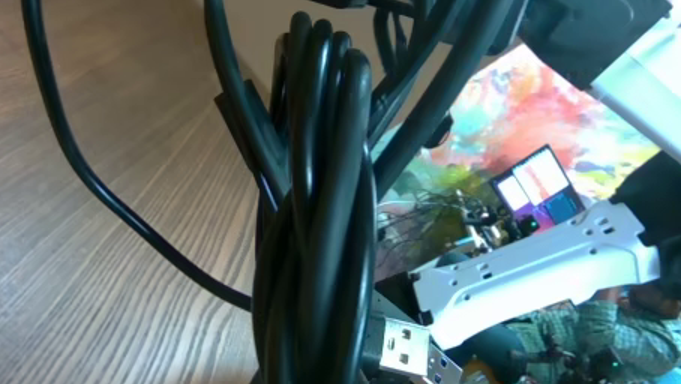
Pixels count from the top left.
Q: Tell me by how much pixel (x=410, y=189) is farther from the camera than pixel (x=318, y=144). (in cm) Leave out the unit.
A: 244.3
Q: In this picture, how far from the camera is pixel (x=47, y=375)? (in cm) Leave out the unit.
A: 29.4
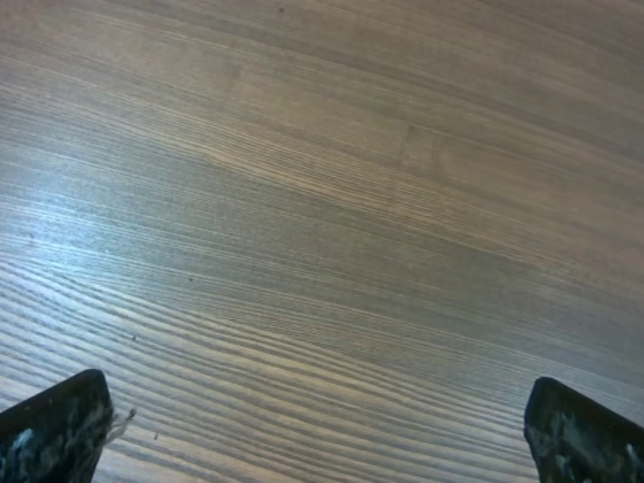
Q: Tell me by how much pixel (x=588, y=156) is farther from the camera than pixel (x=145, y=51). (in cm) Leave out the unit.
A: 6.3
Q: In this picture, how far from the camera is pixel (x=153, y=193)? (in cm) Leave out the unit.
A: 34.4
